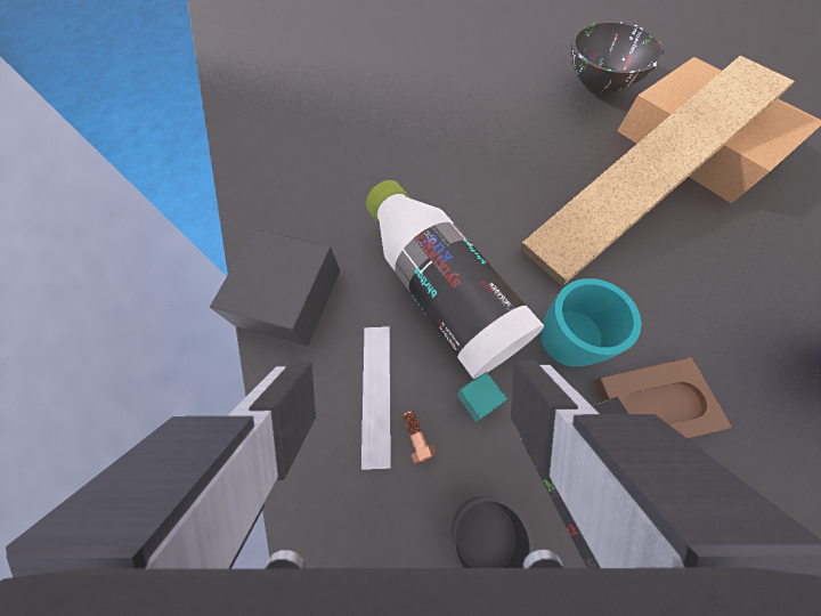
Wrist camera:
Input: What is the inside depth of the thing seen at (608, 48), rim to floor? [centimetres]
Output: About 2.8 cm.
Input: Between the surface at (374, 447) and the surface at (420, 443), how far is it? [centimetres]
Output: About 2.8 cm.
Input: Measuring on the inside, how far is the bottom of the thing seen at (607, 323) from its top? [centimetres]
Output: About 3.3 cm.
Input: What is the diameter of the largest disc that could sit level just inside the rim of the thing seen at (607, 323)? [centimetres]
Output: About 4.0 cm.
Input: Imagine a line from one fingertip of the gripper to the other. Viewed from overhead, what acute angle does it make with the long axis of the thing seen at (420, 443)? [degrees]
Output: About 68°.
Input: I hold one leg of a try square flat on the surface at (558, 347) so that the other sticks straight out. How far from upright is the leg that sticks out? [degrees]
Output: About 85°.
